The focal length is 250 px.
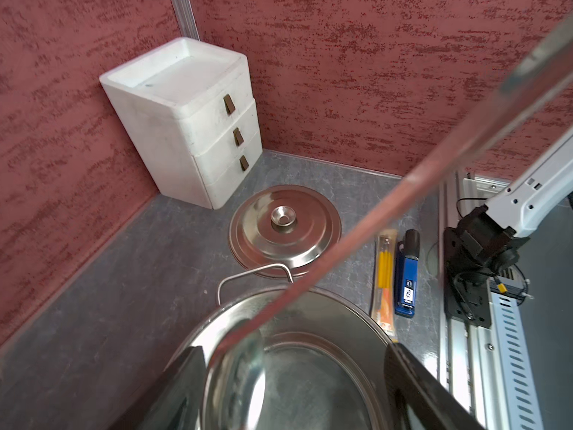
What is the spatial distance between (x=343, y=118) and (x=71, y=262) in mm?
735

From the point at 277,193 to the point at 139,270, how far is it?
35.0 cm

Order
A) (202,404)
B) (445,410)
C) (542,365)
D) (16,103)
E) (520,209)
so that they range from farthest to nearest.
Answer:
(16,103) → (542,365) → (520,209) → (202,404) → (445,410)

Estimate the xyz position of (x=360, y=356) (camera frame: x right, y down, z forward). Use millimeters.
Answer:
(111, 197, 367)

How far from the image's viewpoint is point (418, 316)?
1.429 ft

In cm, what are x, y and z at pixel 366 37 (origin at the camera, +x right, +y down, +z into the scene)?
(18.1, -37.5, 55.6)

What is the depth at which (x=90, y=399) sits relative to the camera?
0.394 meters

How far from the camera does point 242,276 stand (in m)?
0.513

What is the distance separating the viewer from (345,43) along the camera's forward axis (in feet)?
1.904

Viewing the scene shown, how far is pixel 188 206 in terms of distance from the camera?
0.655 meters

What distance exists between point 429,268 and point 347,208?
219mm

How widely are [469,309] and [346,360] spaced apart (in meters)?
0.230

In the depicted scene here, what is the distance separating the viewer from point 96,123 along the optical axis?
0.541 m

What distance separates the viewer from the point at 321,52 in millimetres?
612

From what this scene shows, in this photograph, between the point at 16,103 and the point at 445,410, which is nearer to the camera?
the point at 445,410

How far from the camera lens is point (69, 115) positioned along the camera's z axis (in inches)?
19.49

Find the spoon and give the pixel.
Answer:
(388, 211)

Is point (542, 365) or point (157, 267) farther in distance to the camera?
point (157, 267)
